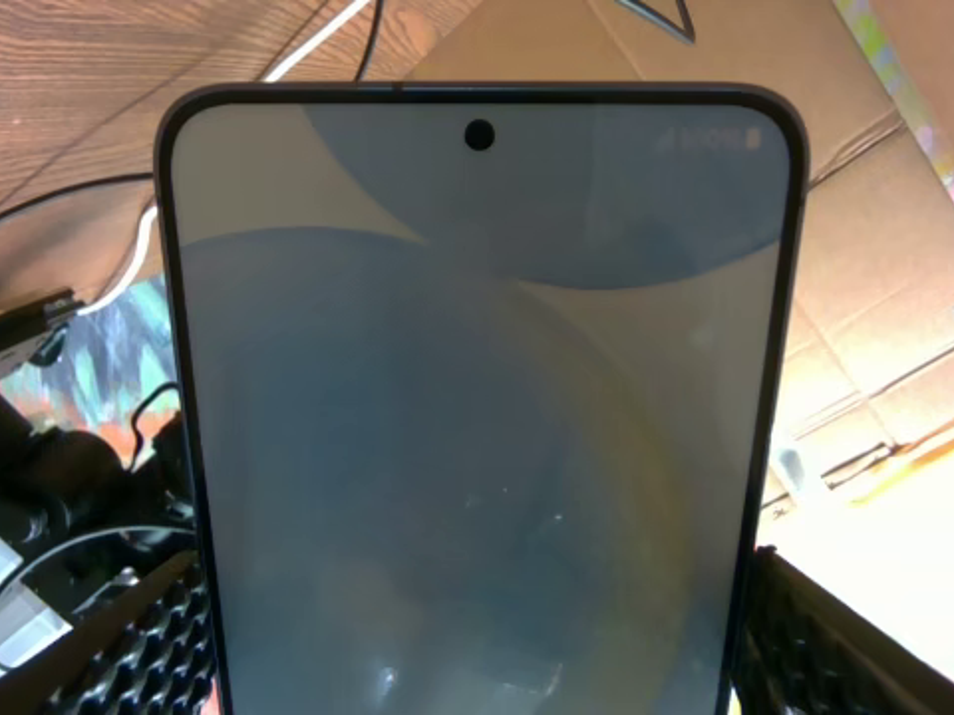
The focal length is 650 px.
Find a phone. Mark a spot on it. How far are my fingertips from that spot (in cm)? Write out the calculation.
Where the fingertips would meet: at (450, 587), depth ≈ 9.5 cm
Phone: at (479, 265), depth ≈ 8.0 cm
Forward = object depth - fingertip depth = 8.0 - 9.5 = -1.5 cm
Right of the fingertips ≈ 0.4 cm
Down from the fingertips ≈ -4.5 cm
Distance = sqrt(forward^2 + right^2 + down^2) = sqrt((-1.5)^2 + 0.4^2 + (-4.5)^2) = 4.8 cm
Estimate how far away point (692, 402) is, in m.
0.08
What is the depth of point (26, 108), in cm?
30.1
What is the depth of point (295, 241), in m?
0.08
